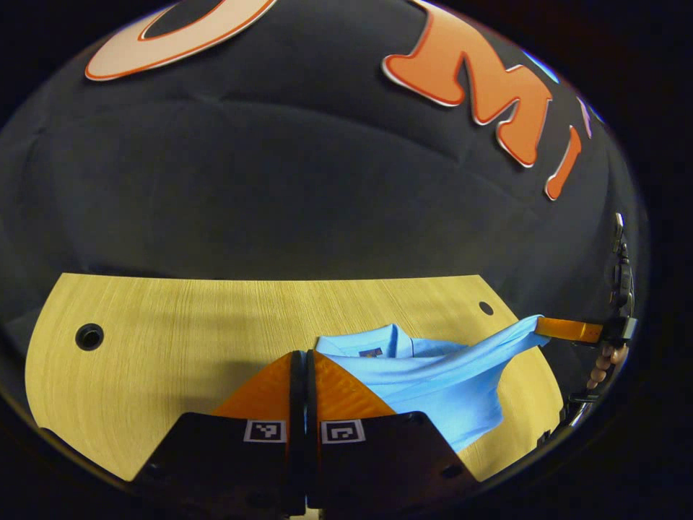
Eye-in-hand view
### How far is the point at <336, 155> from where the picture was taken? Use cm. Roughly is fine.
24 cm.

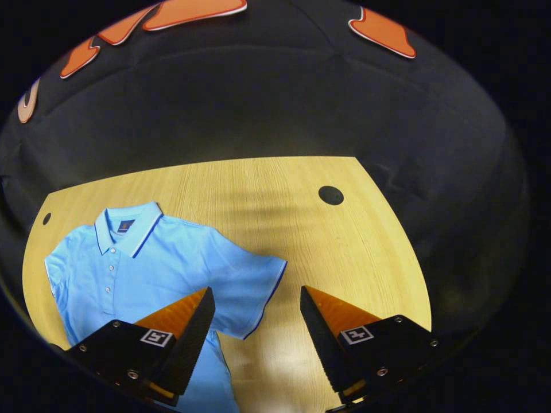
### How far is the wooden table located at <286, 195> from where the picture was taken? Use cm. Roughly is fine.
35 cm.

